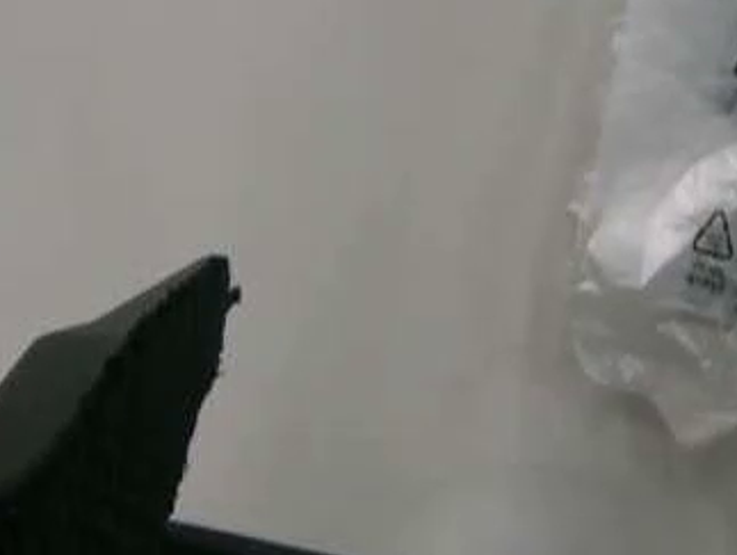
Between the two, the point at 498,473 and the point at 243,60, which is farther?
the point at 498,473

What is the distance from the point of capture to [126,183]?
0.384 m

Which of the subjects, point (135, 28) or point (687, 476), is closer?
point (135, 28)

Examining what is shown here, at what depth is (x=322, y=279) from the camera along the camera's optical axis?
1.288 ft

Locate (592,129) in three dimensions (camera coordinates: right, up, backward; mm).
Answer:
(101, 50, -323)

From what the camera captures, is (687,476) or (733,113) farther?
(687,476)

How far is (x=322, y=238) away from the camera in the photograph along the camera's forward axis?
1.266 feet

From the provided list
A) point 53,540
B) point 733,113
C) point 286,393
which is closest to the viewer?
point 53,540

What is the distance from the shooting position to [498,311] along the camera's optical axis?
0.390 m

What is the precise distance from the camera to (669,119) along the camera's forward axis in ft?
1.022

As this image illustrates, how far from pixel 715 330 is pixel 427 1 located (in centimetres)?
17.4

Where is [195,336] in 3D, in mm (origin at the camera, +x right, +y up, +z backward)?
(-25, -6, -112)

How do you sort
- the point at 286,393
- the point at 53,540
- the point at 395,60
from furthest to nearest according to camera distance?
the point at 286,393 > the point at 395,60 > the point at 53,540

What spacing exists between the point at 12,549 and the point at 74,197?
33.6 centimetres

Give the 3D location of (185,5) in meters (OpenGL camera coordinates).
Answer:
(-0.084, 0.095, -0.357)

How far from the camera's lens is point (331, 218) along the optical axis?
382mm

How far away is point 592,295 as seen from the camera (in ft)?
1.066

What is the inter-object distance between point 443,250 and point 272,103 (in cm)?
10.1

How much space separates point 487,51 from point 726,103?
0.112 meters

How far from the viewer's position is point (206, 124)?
0.373 m

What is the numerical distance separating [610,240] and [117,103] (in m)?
0.240

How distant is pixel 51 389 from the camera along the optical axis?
0.088 metres

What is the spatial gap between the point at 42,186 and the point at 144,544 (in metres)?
0.324
